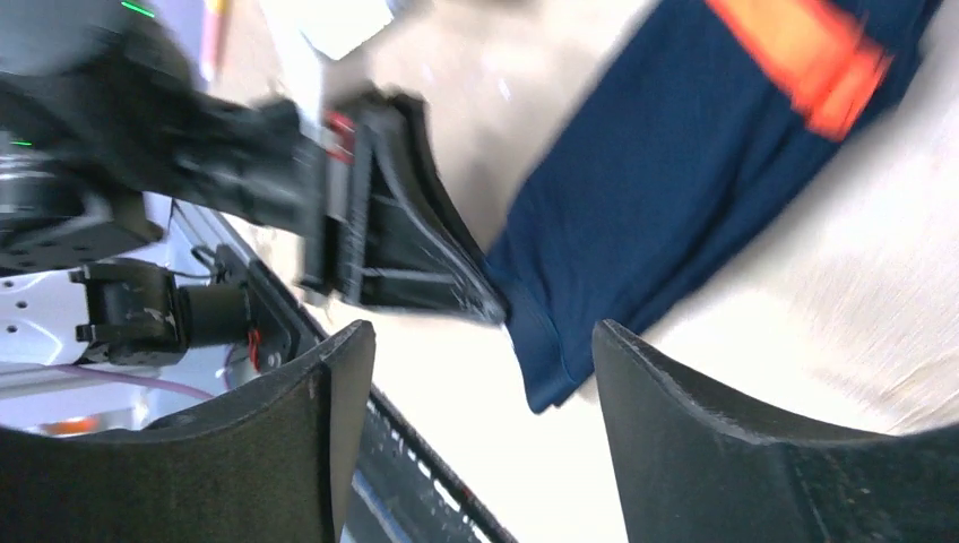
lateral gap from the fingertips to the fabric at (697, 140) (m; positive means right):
+0.084
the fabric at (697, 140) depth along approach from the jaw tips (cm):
8.1
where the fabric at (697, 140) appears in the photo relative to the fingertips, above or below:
above
